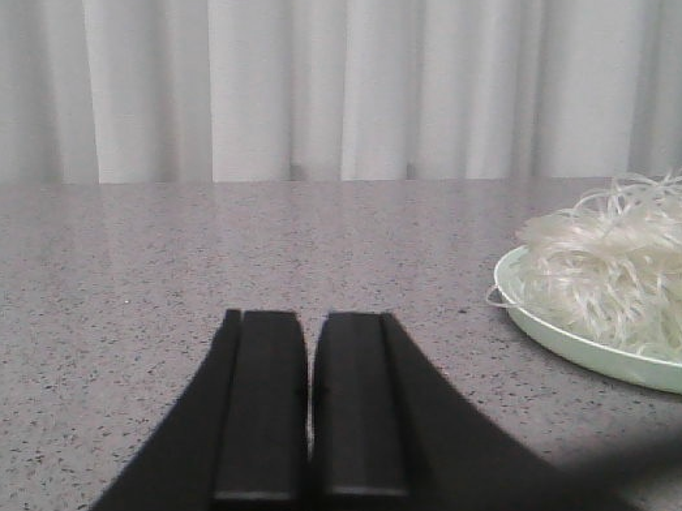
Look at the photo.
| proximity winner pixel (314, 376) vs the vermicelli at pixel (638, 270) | Pixel (314, 376). |
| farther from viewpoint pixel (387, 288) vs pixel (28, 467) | Pixel (387, 288). |
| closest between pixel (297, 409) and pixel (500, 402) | Pixel (297, 409). |
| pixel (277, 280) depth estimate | 44.8 cm. |
